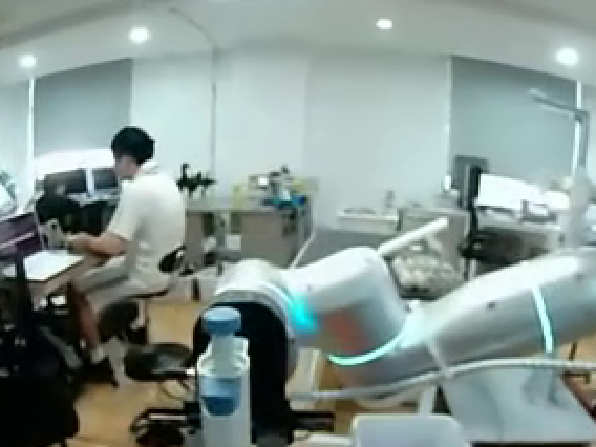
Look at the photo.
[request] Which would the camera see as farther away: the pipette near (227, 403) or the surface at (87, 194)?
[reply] The surface at (87, 194) is the more distant one.
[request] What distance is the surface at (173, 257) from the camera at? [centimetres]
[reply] 238.4 centimetres, roughly.
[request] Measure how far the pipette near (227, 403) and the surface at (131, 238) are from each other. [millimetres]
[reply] Somewhere around 2128 millimetres.
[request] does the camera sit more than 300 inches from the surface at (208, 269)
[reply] No
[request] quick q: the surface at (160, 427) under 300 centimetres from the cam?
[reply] Yes
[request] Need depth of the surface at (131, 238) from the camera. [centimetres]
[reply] Somewhere near 215.7 centimetres.
